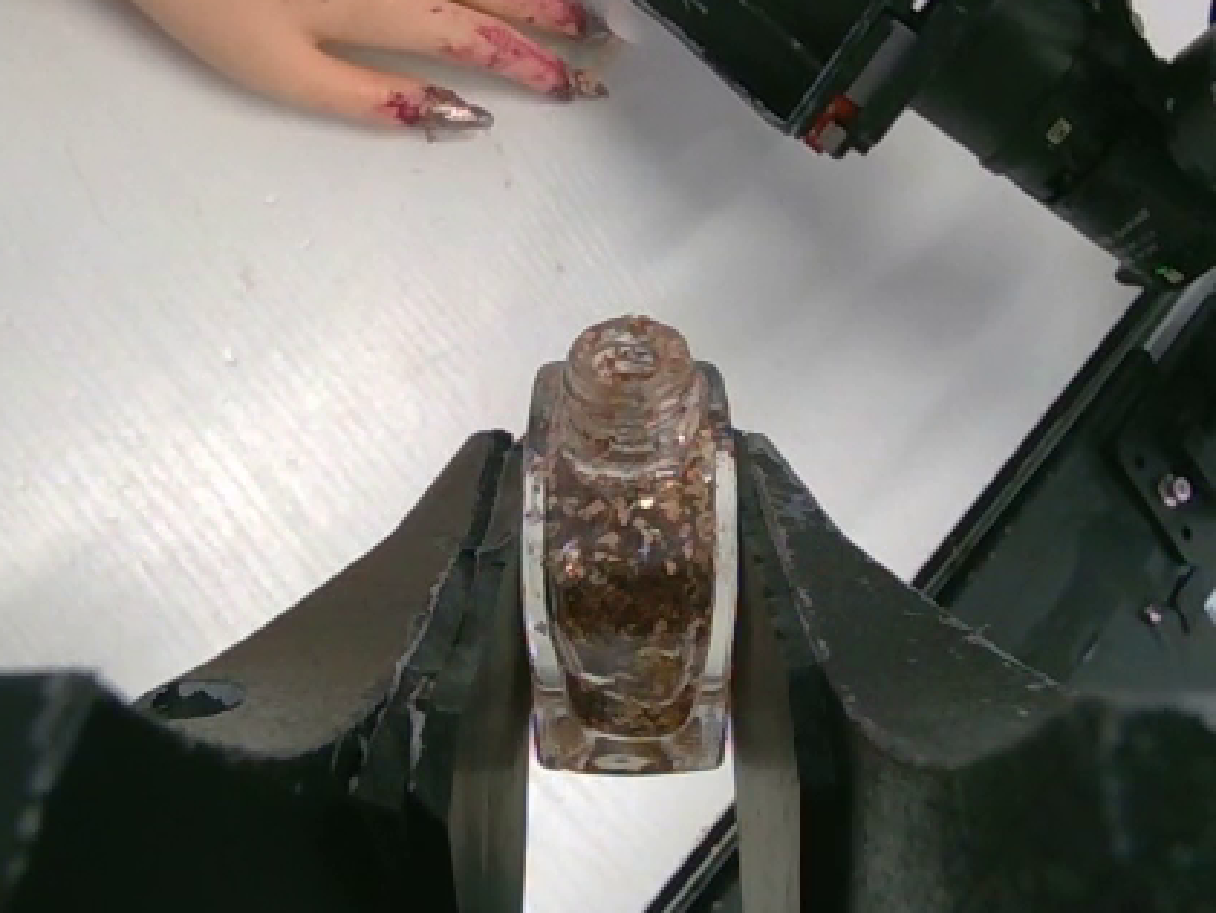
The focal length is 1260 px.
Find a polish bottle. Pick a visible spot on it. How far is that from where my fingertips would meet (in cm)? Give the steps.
Where the fingertips would meet: at (635, 466), depth ≈ 14.9 cm
Polish bottle: at (628, 443), depth ≈ 12.1 cm
Forward = object depth - fingertip depth = 12.1 - 14.9 = -2.8 cm
Right of the fingertips ≈ 0.0 cm
Down from the fingertips ≈ -0.6 cm
Straight-line distance = √(forward² + right² + down²) = √((-2.8)² + 0.0² + (-0.6)²) = 2.9 cm
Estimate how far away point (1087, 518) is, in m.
0.521
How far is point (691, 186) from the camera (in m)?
0.460
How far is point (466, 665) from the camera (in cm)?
8.2
